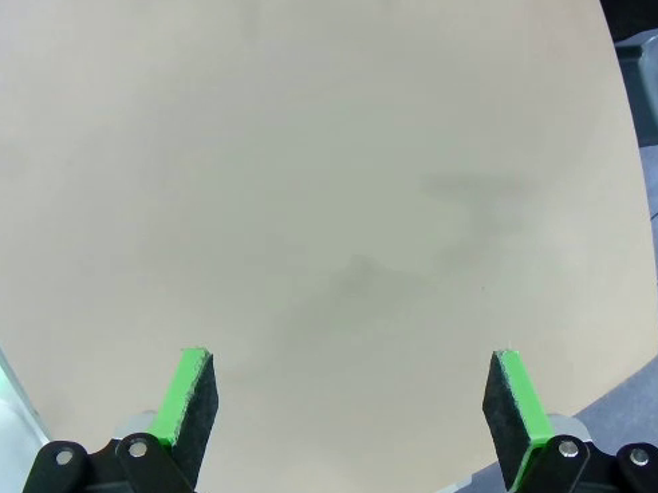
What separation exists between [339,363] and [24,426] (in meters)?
0.37

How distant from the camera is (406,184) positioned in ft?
1.19

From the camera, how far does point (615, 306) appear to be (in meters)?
0.43

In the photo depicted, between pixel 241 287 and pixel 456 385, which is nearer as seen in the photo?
pixel 241 287

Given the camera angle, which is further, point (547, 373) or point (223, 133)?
point (547, 373)

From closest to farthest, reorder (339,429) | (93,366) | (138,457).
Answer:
(138,457) → (93,366) → (339,429)

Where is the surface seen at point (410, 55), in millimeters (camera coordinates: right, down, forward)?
(61, -145, 345)

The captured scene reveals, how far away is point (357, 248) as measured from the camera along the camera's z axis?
1.197 feet

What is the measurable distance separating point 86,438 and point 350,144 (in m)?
0.32

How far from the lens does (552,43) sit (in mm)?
366

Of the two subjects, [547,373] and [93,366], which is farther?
[547,373]

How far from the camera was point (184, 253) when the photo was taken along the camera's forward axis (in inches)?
13.37

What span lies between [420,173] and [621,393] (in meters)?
1.72

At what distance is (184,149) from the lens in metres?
0.33

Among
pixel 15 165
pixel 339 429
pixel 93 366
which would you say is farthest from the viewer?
pixel 339 429

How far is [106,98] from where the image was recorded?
307mm

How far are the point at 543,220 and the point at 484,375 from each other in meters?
0.15

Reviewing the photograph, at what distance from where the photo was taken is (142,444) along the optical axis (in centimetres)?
9.0

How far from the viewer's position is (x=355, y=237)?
36.3 centimetres

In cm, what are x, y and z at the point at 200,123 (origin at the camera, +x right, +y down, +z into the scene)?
(-9.1, -8.5, 32.4)

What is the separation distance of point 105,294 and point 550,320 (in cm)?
38.3

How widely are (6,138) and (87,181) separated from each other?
76 millimetres

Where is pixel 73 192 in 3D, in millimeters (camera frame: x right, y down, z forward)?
(-184, -38, 315)
